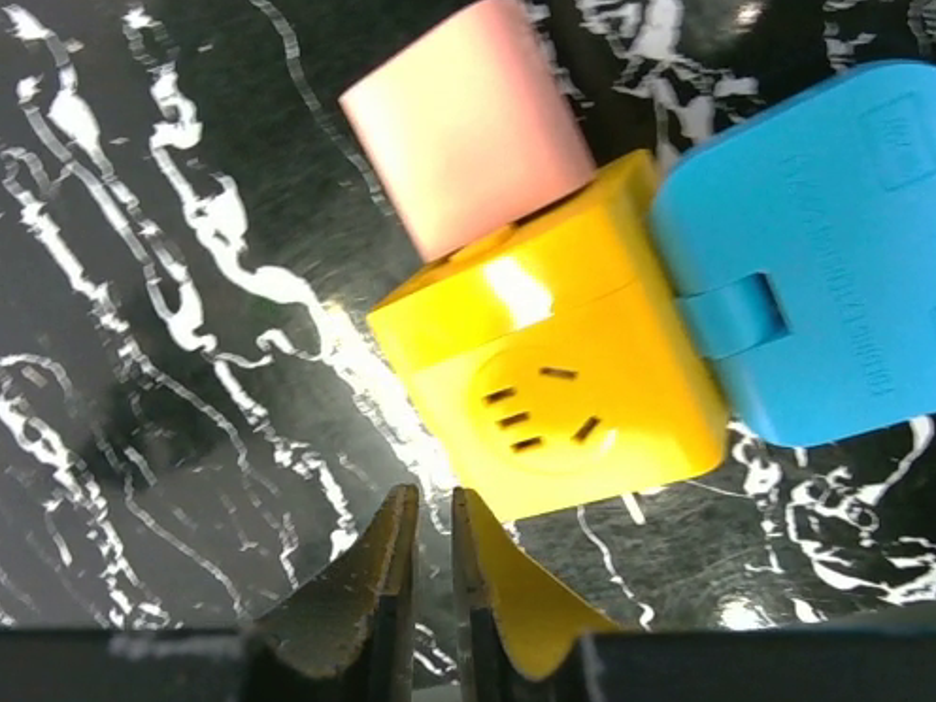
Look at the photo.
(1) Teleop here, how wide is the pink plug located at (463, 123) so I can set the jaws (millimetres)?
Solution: 44 mm
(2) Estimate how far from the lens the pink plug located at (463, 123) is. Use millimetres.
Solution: 154 mm
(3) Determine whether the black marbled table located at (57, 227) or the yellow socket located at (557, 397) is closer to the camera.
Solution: the yellow socket
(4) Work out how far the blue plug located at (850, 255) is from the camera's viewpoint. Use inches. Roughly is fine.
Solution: 5 in
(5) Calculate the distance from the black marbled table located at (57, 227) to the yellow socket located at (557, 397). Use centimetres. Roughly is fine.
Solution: 21 cm
